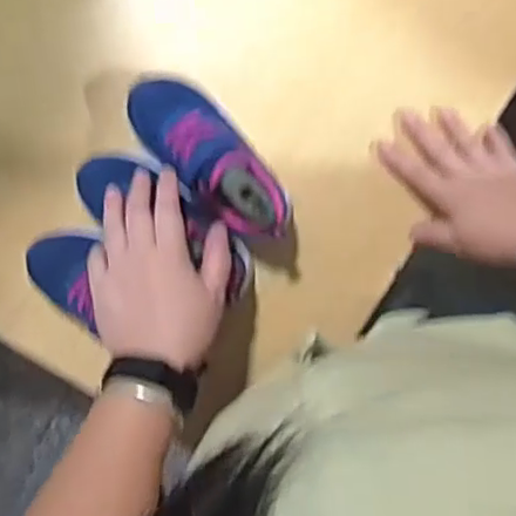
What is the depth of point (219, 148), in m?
0.575
